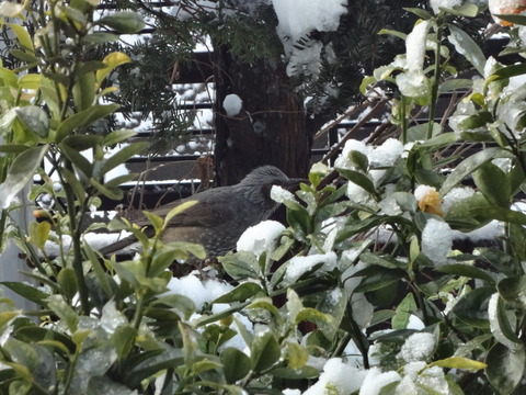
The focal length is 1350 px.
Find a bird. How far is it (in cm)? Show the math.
Pixel: (219, 212)
Endpoints: (103, 254), (302, 179)
Span in pixels = √((302 − 103)² + (254 − 179)²) = 213 px
Real span ≈ 26.0 cm
Depth = focal length × real span / span in pixels = 1350 × 26.0 / 213 = 164.8 cm
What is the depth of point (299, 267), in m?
0.844
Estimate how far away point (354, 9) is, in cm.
125.1
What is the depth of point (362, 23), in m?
1.238
